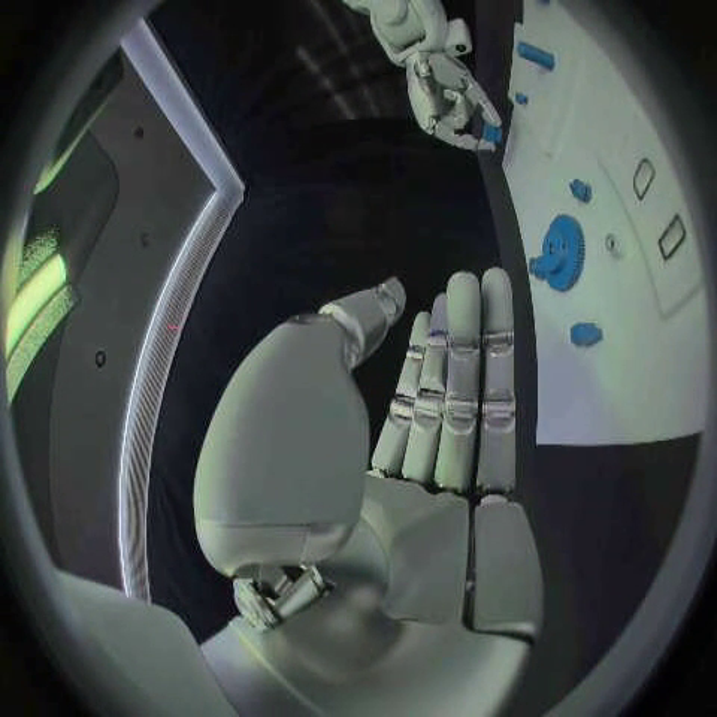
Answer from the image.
1. how far away is the point at (217, 372) from the camera in this shot
Report lengths in centimeters. Round it. Write numbers in words.
Eighty-five centimetres.
2. Need depth of the point at (284, 245) from the camera. Report lengths in centimeters. Round it. Write numbers in words.
Ninety-five centimetres.
3. Between the point at (324, 169) and the point at (248, 324), which is at greater depth?
The point at (324, 169).
4. Please verify whether the lens is less than 70 centimetres from the point at (398, 139). Return a boolean.
False
5. How far away from the viewer does the point at (315, 251) sit? Report lengths in centimeters. Round it. Write numbers in words.
Eighty-eight centimetres.
6. What's the range from the camera to the point at (303, 178)? Report lengths in centimeters. Round it. Write numbers in words.
One hundred seven centimetres.
7. How much is the distance from the point at (303, 178) to the point at (284, 245)? Report lengths in centimeters. Round it. Write numbers in words.
Forty-seven centimetres.
8. In three-dimensional space, how far apart are the point at (398, 139) and the point at (217, 372)? Report lengths in centimeters. Round it. Write numbers in words.
One hundred forty-six centimetres.
